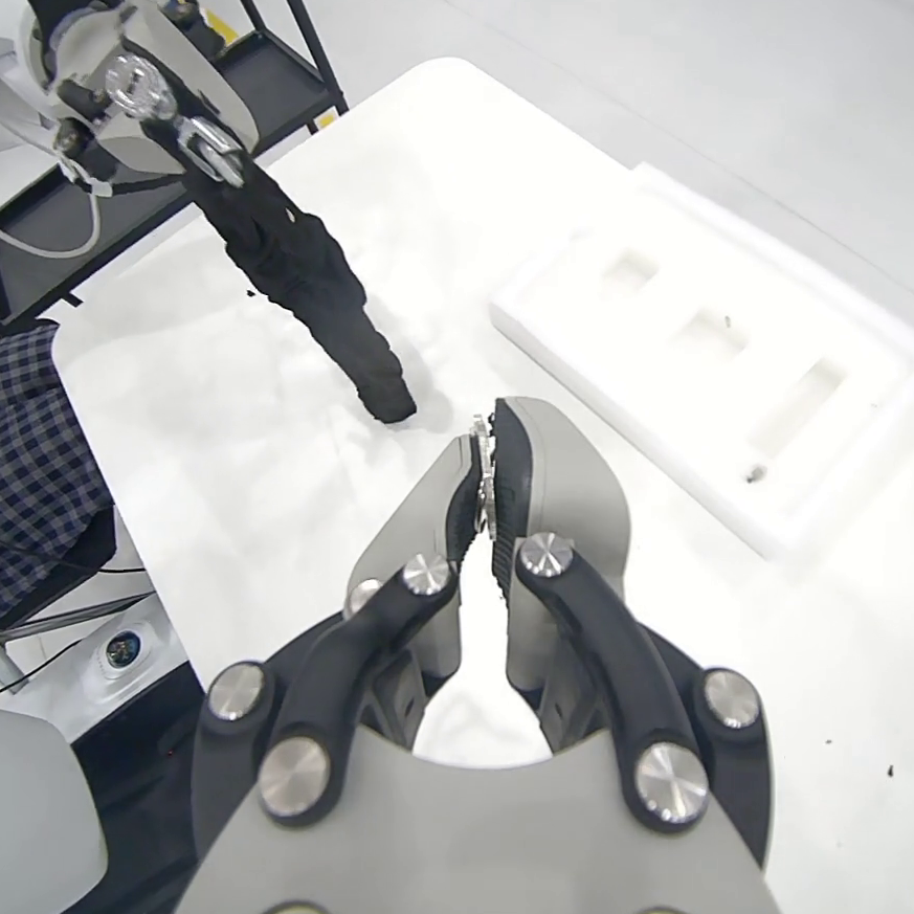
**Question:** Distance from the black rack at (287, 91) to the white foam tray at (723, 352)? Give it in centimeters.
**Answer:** Roughly 102.4cm in a straight line.

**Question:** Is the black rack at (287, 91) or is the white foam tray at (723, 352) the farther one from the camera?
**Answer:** I'd go with the black rack.

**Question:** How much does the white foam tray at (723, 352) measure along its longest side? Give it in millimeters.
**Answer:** Somewhere around 301mm.

